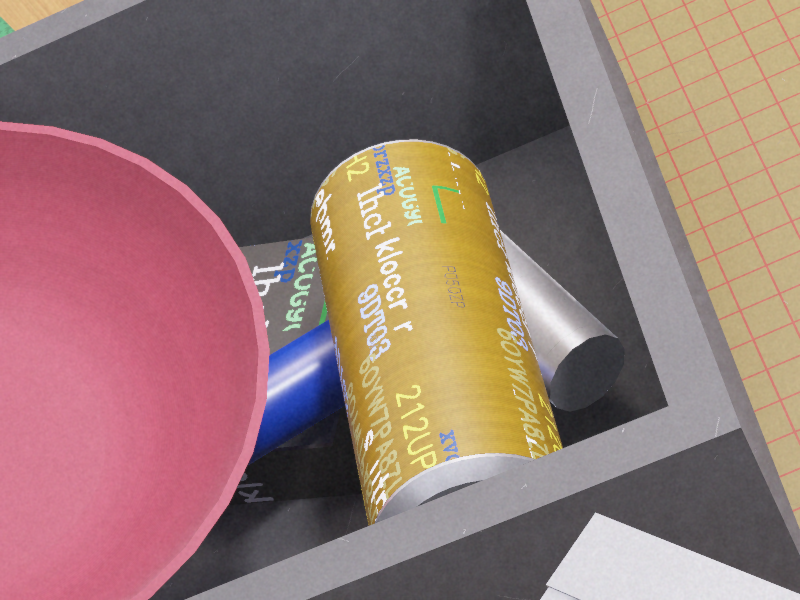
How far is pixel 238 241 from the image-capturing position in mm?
772

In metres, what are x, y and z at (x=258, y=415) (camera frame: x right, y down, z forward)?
(-0.038, 0.031, 0.598)

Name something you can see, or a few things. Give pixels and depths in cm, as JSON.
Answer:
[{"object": "can", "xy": [426, 326], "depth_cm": 58.1}]

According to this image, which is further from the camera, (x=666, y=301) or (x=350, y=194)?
(x=350, y=194)

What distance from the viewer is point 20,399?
655mm

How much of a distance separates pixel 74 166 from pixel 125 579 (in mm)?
132

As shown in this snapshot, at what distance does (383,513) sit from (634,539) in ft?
0.50

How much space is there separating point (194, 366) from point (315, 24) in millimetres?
133

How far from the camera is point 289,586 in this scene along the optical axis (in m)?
0.52

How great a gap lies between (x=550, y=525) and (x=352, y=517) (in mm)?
179

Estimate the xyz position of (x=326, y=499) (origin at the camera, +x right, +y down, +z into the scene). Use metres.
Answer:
(-0.023, 0.062, 0.695)

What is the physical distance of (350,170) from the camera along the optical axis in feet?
2.08

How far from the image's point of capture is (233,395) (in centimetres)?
61.9

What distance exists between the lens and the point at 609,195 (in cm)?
56.4

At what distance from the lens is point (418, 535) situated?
518mm

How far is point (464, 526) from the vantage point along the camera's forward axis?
51.4 centimetres

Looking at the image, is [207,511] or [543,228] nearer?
[207,511]

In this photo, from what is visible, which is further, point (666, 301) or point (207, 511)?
point (207, 511)
